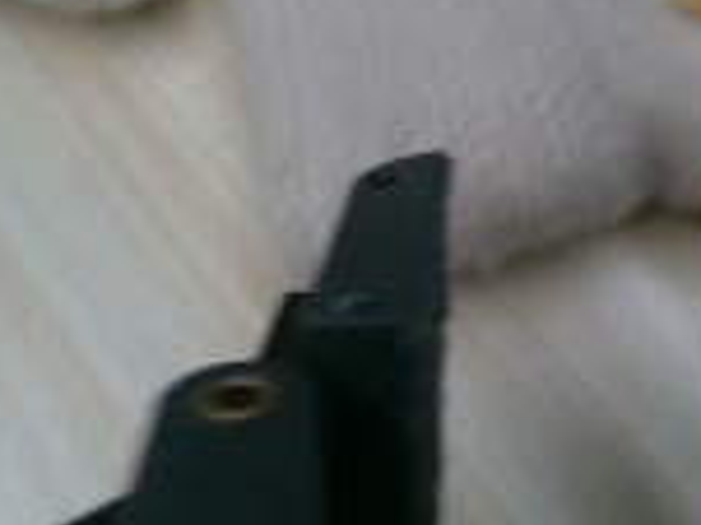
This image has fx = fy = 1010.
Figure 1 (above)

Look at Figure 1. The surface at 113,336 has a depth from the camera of 15 centimeters.
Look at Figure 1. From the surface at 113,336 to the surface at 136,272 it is 1 centimeter.
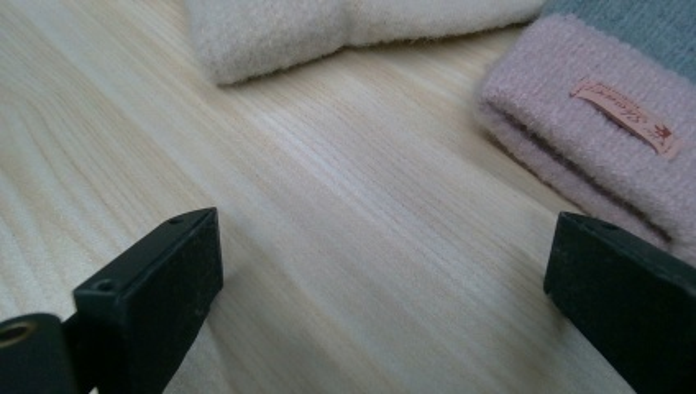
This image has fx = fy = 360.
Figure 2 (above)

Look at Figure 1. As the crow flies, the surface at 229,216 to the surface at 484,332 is 4 centimeters.
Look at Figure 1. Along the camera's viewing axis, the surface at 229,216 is 16 centimeters out.
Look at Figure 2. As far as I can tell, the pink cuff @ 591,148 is 10 centimeters from the camera.
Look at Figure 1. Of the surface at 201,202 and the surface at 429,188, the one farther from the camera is the surface at 201,202.
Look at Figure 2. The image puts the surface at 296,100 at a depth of 13 centimeters.
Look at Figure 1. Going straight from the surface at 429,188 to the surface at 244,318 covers 6 centimeters.
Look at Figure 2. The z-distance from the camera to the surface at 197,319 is 7 centimeters.
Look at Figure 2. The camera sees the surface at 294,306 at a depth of 10 centimeters.
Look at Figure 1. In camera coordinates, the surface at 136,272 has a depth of 16 centimeters.
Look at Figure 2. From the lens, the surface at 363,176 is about 12 centimeters away.
